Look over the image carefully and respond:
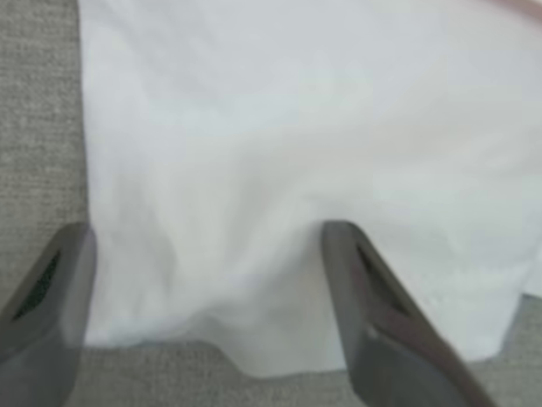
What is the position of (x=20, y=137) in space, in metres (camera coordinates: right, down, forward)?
(-0.050, -0.013, 0.111)

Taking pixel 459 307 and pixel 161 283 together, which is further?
pixel 459 307

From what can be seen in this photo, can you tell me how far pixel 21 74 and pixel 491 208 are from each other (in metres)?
0.10

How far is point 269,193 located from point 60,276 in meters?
0.05

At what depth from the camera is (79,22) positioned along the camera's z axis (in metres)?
0.12

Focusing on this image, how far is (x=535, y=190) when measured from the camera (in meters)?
0.13

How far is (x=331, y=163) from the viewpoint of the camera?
12.0 cm

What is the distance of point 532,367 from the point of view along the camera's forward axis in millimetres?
145

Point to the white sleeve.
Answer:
(294, 103)

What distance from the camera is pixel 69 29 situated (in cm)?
11.5

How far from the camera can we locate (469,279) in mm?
132

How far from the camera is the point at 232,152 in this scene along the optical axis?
0.12 m

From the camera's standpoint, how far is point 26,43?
112 mm

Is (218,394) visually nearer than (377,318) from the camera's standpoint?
No

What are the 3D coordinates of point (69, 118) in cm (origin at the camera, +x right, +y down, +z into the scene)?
(-4.1, -1.7, 11.4)

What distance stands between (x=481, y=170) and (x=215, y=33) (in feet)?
0.21

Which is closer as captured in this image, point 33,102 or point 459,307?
point 33,102
